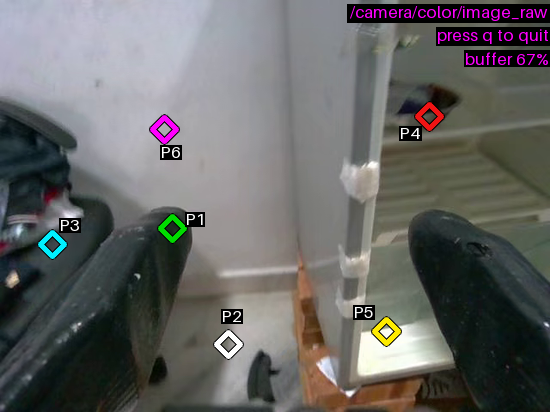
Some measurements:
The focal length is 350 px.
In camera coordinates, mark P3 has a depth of 59 centimetres.
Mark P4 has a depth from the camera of 46 centimetres.
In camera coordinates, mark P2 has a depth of 93 centimetres.
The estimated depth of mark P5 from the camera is 67 centimetres.
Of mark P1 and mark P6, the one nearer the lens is mark P1.
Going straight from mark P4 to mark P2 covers 75 centimetres.
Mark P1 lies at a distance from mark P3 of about 62 centimetres.
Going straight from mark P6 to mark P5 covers 63 centimetres.
